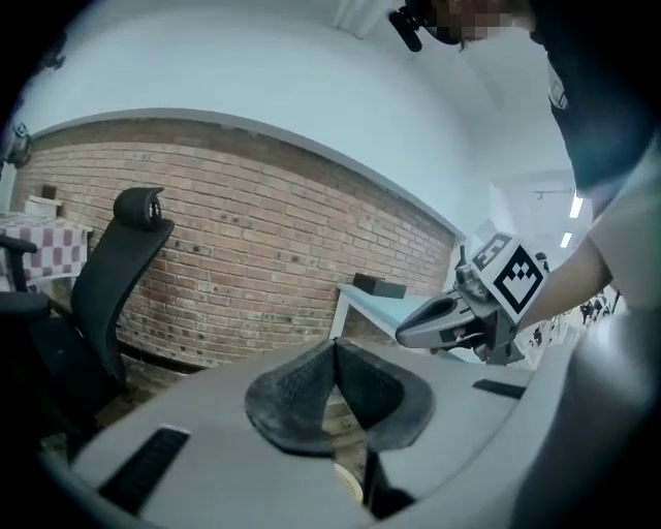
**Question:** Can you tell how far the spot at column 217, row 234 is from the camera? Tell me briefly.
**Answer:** Its depth is about 647 mm.

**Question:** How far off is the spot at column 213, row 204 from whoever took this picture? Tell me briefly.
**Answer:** About 620 mm.

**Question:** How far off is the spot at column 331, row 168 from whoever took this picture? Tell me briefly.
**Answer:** 819 mm, roughly.

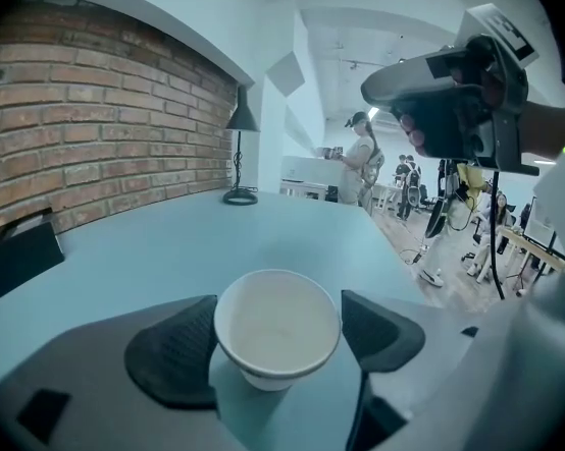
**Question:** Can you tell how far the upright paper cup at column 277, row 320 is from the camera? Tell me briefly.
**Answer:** Its depth is about 78 mm.

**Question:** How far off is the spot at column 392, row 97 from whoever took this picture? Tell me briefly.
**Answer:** About 93 mm.

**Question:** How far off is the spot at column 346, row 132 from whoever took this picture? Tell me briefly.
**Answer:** 4656 mm, roughly.

